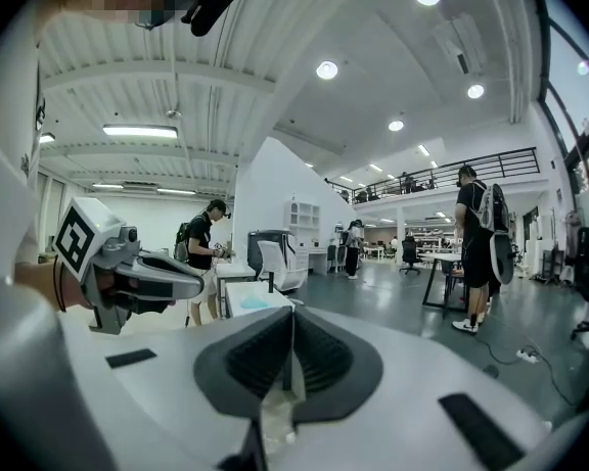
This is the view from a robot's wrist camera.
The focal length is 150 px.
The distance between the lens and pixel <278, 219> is 374 centimeters.
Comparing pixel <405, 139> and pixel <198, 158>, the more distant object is pixel <405, 139>.
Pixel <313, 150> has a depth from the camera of 759 centimeters.
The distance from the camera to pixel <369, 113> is 464 centimeters.
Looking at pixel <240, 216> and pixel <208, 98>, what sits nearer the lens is pixel <208, 98>.
